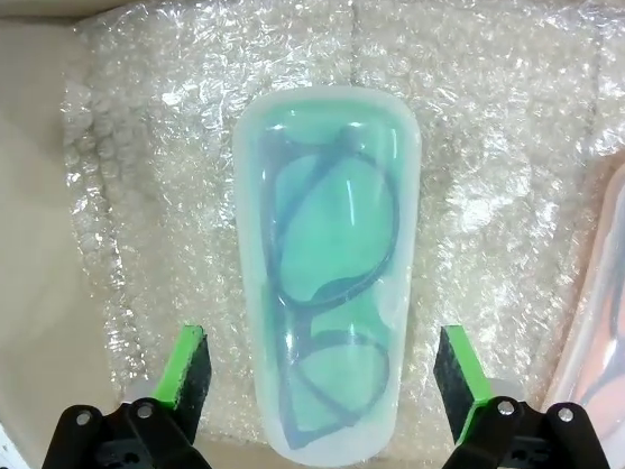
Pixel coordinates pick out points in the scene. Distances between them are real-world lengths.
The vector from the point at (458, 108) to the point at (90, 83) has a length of 15.3 centimeters.
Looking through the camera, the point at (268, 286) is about 14.5 centimeters away.
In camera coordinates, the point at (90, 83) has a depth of 15.4 centimeters.
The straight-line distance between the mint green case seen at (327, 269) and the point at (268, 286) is 2.3 centimeters.
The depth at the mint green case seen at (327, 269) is 13.8 centimeters.
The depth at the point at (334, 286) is 14.1 centimeters.
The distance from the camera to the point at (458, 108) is 12.8 centimeters.
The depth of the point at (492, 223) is 14.2 centimeters.
